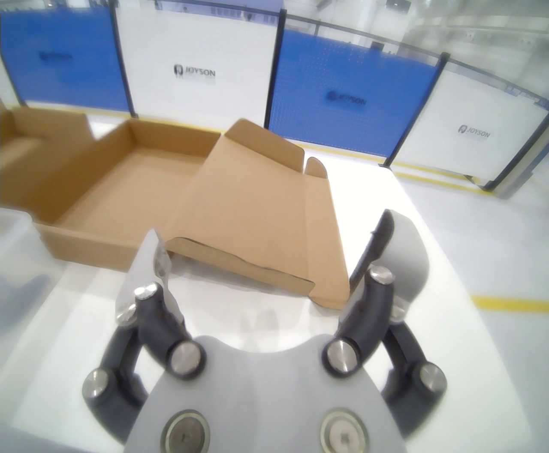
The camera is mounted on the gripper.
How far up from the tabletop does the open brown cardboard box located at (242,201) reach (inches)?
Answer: 3.4 inches
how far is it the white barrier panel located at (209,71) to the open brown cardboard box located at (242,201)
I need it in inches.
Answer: 84.4 inches
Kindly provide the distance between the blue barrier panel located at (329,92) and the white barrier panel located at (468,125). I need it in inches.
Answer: 64.8 inches
